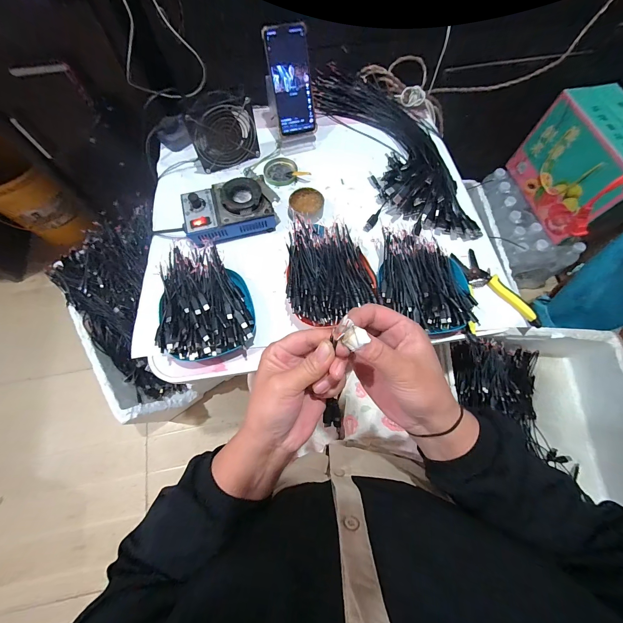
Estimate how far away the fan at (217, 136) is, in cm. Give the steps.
Edge pixels: (210, 91), (236, 165)
Physical size parallel to the image plane ≈ 14.7 cm
Size in pixels = sqrt((236 - 210)^2 + (165 - 91)^2) = 78 px
Focal length ≈ 290 px
Distance = focal length * physical size / size in pixels = 290 * 14.7 / 78 = 54.7 cm
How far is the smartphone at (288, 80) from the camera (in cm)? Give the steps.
Edge pixels: (283, 23), (296, 136)
Physical size parallel to the image plane ≈ 21.6 cm
Size in pixels = sqrt((296 - 283)^2 + (136 - 23)^2) = 114 px
Distance = focal length * physical size / size in pixels = 290 * 21.6 / 114 = 54.9 cm
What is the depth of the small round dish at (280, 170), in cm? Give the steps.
Edge pixels: (263, 169), (297, 169)
Physical size parallel to the image plane ≈ 6.9 cm
Size in pixels = 297 - 263 = 34 px
Distance = focal length * physical size / size in pixels = 290 * 6.9 / 34 = 58.9 cm
